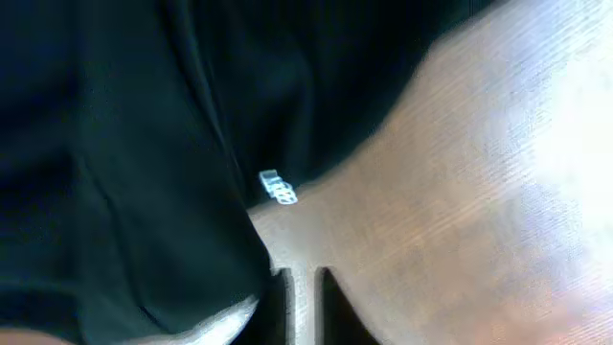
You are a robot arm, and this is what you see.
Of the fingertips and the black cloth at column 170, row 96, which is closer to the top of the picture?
The black cloth at column 170, row 96 is closer to the top edge than the fingertips.

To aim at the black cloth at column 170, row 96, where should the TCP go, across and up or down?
Move 2.2 inches to the left and 1.7 inches up.

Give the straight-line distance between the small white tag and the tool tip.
The fingertips are 2.0 inches from the small white tag.

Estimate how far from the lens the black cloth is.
5.0 inches, roughly.

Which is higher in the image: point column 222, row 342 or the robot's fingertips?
In the image, the robot's fingertips appear higher than point column 222, row 342.

